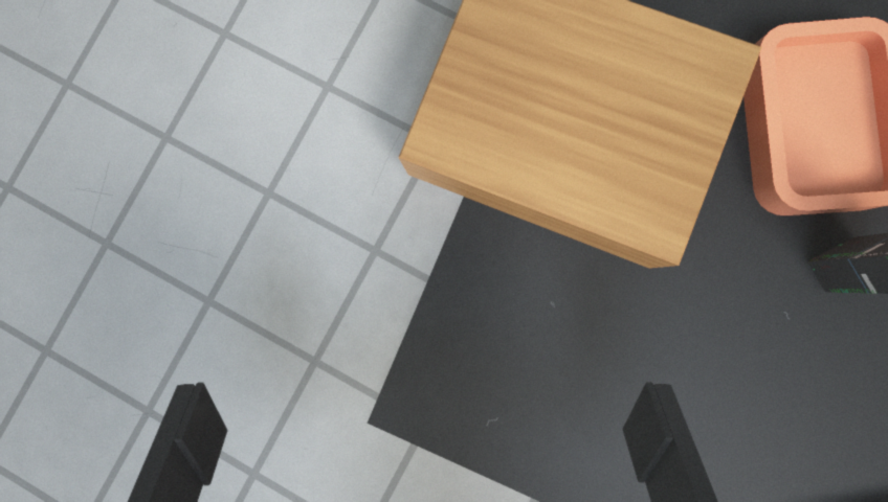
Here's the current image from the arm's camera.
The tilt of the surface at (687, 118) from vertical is 90 deg.
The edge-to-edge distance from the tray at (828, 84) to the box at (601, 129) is 0.009 m.
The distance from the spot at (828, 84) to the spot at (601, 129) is 0.102 m.
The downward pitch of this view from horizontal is 85 deg.
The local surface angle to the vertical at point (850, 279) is 0 deg.
